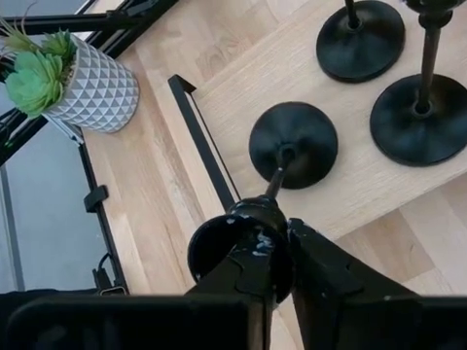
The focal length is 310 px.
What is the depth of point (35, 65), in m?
0.44
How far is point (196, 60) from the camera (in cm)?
51.5
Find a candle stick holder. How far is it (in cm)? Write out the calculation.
Pixel: (360, 42)
Endpoints: (317, 41), (404, 41)
Size in the image = 404 - 317 = 87 px
Physical size ~ 6.6 cm
Depth = focal length * physical size / size in the image = 310 * 6.6 / 87 = 23.5 cm
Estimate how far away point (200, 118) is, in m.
0.32
